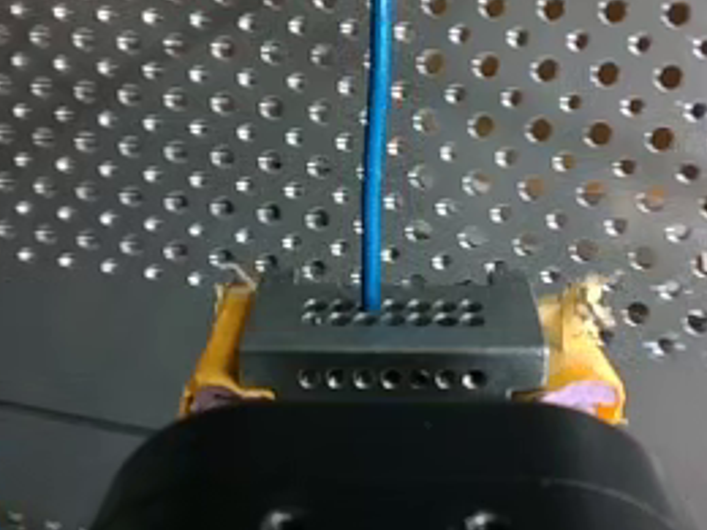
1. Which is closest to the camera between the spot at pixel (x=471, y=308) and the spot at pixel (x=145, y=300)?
It looks like the spot at pixel (x=471, y=308) is nearer.
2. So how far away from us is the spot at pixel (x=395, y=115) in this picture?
Depth: 29.7cm.
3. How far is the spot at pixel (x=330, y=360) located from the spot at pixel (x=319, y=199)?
About 20.2cm, straight-line.
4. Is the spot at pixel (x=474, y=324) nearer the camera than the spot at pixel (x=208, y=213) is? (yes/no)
Yes.
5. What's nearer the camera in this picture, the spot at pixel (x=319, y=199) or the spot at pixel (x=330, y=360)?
That would be the spot at pixel (x=330, y=360).
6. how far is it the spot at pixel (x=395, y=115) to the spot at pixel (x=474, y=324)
I'd say 18.8cm.
